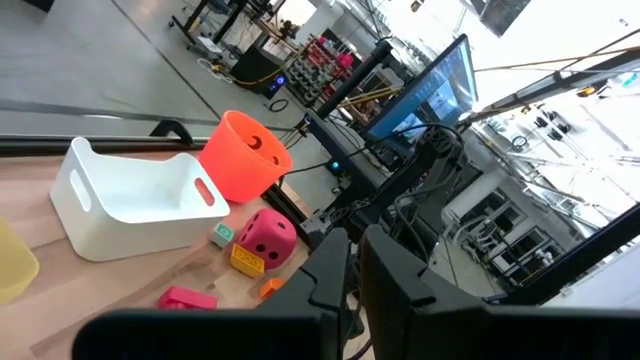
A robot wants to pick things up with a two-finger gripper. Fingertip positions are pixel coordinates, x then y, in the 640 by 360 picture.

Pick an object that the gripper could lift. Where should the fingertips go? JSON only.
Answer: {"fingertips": [[171, 282], [190, 332]]}

